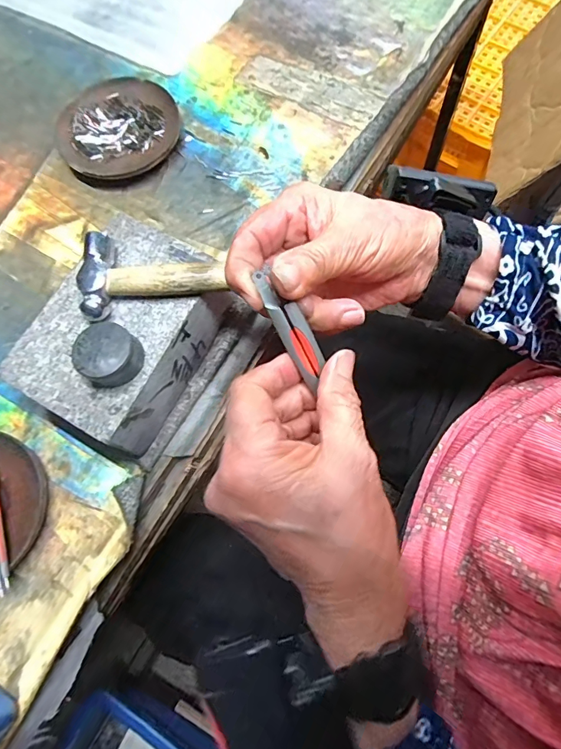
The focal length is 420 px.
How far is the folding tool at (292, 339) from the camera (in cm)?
20.9
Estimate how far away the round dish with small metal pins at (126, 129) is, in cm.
40.5
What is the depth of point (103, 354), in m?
0.261
